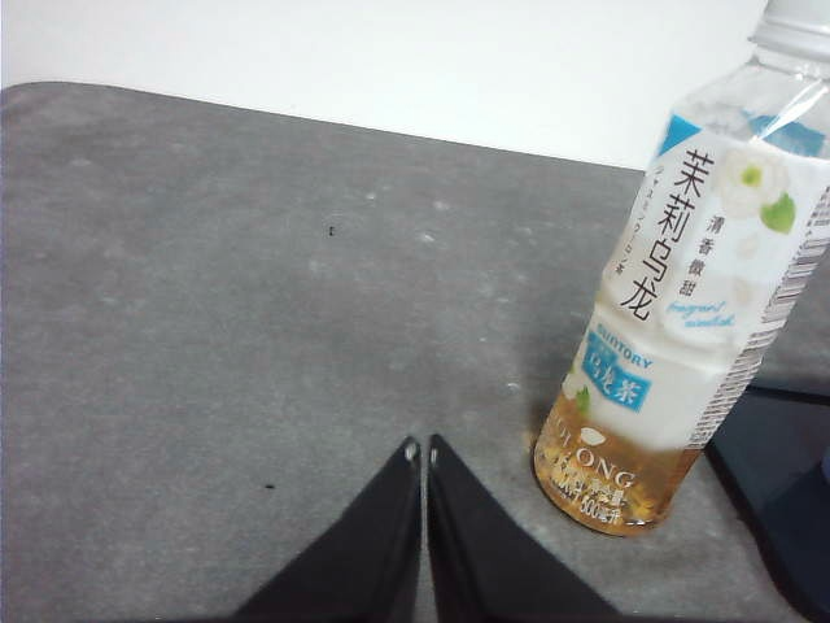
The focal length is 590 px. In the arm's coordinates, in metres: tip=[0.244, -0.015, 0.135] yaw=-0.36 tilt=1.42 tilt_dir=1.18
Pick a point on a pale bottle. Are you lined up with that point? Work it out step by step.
Pale bottle: at (689, 278)
Going straight down, the gripper lands: below the image
Gap right in the image: about 0.085 m
Gap up in the image: about 0.081 m
Image right, in the arm's axes = (cos(yaw), sin(yaw)) = (cos(-0.36), sin(-0.36)) = (0.936, -0.352)
Image up, in the arm's axes = (-sin(yaw), cos(yaw)) = (0.352, 0.936)
Move = gap right * image right + gap up * image up = 0.085 * (0.936, -0.352) + 0.081 * (0.352, 0.936) = (0.108, 0.046) m
New position = tip + move = (0.244, -0.015) + (0.108, 0.046) = (0.352, 0.031) m
Length of the move = sqrt(0.108^2 + 0.046^2) = 0.117 m
Lined up (within 0.02 m)? 0.117 >= 0.02, so no
